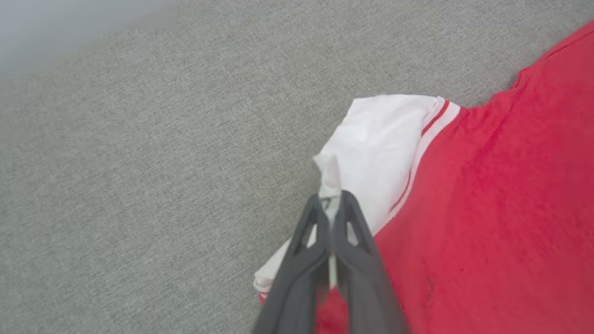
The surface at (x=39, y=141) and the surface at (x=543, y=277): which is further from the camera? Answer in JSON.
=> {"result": "surface at (x=39, y=141)"}
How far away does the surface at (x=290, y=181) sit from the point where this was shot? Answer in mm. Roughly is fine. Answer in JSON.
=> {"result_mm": 227}
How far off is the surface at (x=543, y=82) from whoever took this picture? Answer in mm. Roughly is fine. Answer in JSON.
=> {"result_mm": 230}
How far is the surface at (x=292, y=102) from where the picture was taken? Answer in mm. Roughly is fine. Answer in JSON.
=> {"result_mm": 250}
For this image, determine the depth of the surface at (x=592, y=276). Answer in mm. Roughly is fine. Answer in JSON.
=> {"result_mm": 183}
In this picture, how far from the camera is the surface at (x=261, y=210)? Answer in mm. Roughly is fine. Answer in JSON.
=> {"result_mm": 222}
